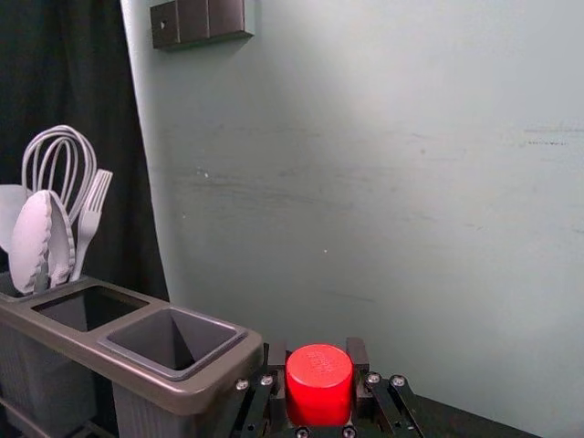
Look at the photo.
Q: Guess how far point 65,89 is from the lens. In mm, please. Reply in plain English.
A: In camera coordinates, point 65,89 has a depth of 802 millimetres.
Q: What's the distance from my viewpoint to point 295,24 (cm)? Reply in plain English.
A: The estimated depth of point 295,24 from the camera is 68.4 centimetres.
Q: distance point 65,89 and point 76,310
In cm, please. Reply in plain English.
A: Measured point to point, point 65,89 and point 76,310 are 74.1 centimetres apart.
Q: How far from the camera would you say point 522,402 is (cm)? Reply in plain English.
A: Relative to the camera, point 522,402 sits at a depth of 61.7 centimetres.
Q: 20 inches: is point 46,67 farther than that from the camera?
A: yes
